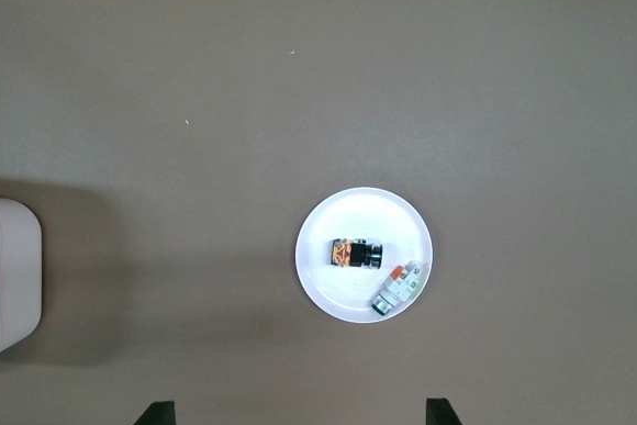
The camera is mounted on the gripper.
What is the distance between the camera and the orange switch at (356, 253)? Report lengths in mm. 562 millimetres
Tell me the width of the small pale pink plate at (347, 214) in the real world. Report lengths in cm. 18.6 centimetres
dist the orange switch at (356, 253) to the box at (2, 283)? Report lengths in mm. 425 millimetres
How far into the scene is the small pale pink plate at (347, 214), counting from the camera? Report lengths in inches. 22.8 inches
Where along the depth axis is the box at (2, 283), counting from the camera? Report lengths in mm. 492 millimetres
